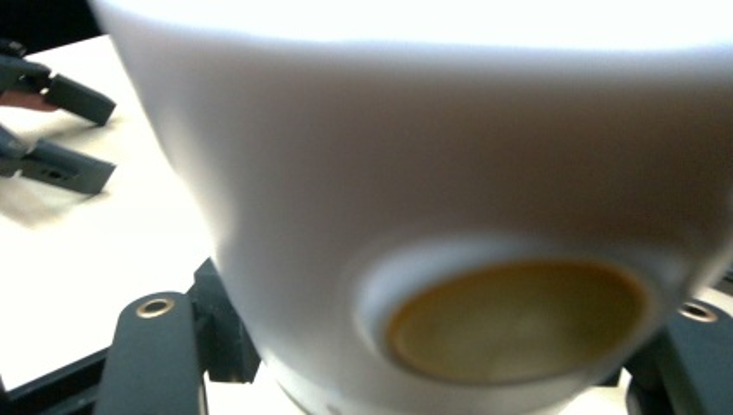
The spot at pixel [45, 125] is how far from the camera?
=> 0.292 m.
nearer the camera? the spot at pixel [85, 101] or the spot at pixel [45, 161]
=> The spot at pixel [45, 161].
Depth estimate for the spot at pixel [216, 308], please.
=> 0.078 m.
Give me the depth of the spot at pixel [35, 113].
=> 0.303 m.
